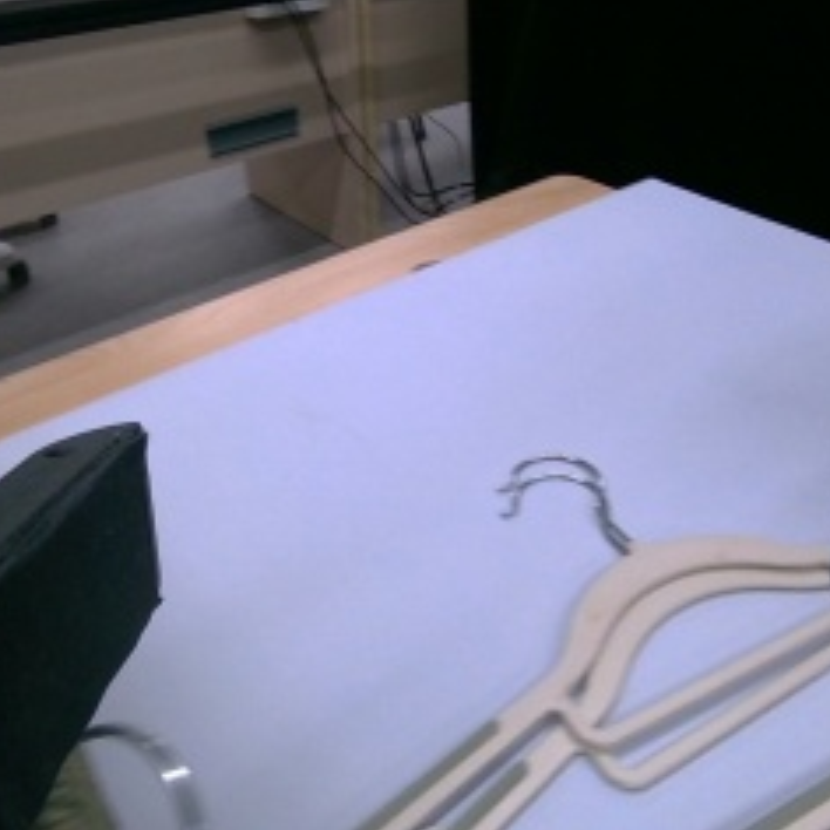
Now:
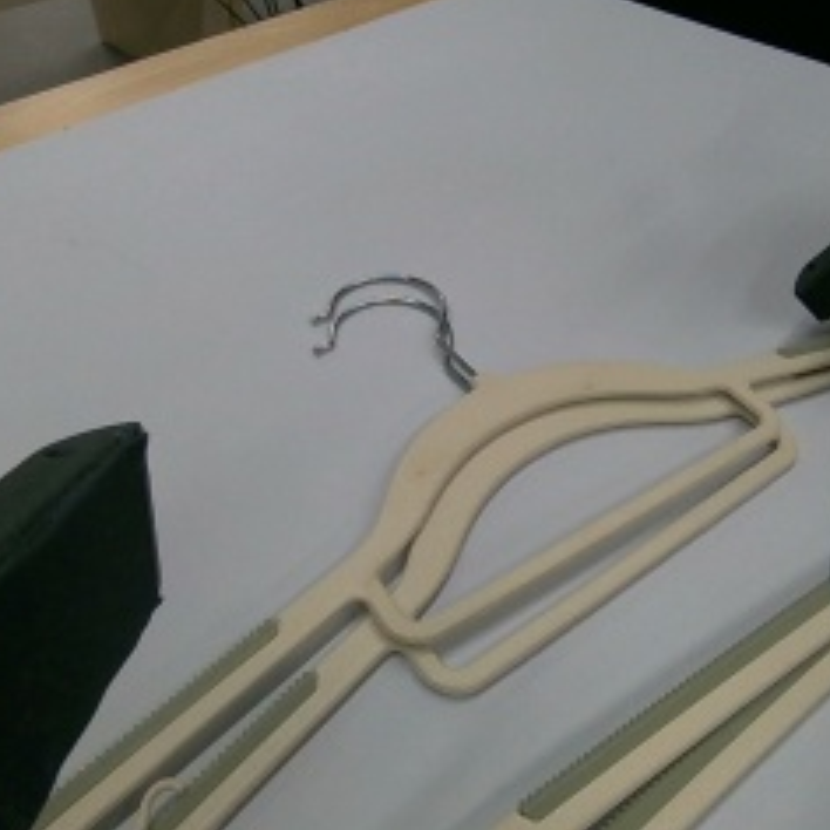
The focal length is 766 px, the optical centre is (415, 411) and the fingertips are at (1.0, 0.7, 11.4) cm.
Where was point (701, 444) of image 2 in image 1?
[814, 607]
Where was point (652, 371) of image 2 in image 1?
[772, 545]
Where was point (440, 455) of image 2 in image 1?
[608, 603]
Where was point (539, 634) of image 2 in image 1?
[692, 747]
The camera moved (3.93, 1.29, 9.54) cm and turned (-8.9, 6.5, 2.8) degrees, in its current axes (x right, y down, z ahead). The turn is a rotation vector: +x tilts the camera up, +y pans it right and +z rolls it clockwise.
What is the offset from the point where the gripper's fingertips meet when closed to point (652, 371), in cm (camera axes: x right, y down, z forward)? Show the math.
Match in image 1: (772, 545)
Lens distortion: small
Corrected for the turn = (772, 545) rotated by (8.9, -6.5, -2.8) degrees = (670, 407)
Shift in y = 407 − 371 = 36 px
Pixels from centre = 407 − 411 = -4 px
Depth = (focal length × move down − pixels from centre × move ahead) ÷ shift = (766 × 1.29 − (-4) × 9.54) ÷ 36 = (988.14 − (-38.16)) ÷ 36 = 1026.3 ÷ 36 = 28.5 cm
Right of the camera = (x − centre x) × depth ÷ focal length = (652 − 415) × 28.5 ÷ 766 = 8.8 cm
Down from the camera = (y − centre y) × depth ÷ focal length = (371 − 411) × 28.5 ÷ 766 = -1.5 cm
Offset = (right, down, depth) − fingertips = (8.8, -1.5, 28.5) − (1.0, 0.7, 11.4) = (7.8, -2.2, 17.1) cm
Would closing now pinch that exact spot? no
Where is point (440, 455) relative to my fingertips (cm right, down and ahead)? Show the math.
Match in image 1: (608, 603)
Lens distortion: small
Corrected for the turn = (608, 603) rotated by (8.9, -6.5, -2.8) degrees = (520, 470)
Shift in x = 520 − 440 = 80 px
Pixels from centre = 520 − 415 = 105 px
Depth = (focal length × move right − pixels from centre × move ahead) ÷ shift = (766 × 3.93 − 105 × 9.54) ÷ 80 = (3010.38 − 1001.7) ÷ 80 = 2008.68 ÷ 80 = 25.1 cm
Right of the camera = (x − centre x) × depth ÷ focal length = (440 − 415) × 25.1 ÷ 766 = 0.8 cm
Down from the camera = (y − centre y) × depth ÷ focal length = (455 − 411) × 25.1 ÷ 766 = 1.4 cm
Offset = (right, down, depth) − fingertips = (0.8, 1.4, 25.1) − (1.0, 0.7, 11.4) = (-0.2, 0.7, 13.7) cm
Would closing now pinch that exact spot? no
